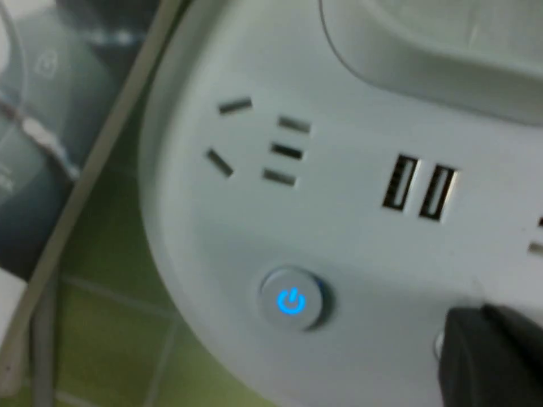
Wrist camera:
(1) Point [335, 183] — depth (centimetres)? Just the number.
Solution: 11.8
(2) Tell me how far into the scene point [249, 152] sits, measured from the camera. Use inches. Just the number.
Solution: 4.7
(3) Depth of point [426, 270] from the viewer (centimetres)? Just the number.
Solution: 12.0
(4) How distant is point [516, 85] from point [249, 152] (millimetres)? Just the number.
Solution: 60
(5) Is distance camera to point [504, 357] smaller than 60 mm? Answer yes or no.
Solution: no
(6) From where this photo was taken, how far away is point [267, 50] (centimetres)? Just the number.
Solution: 11.4
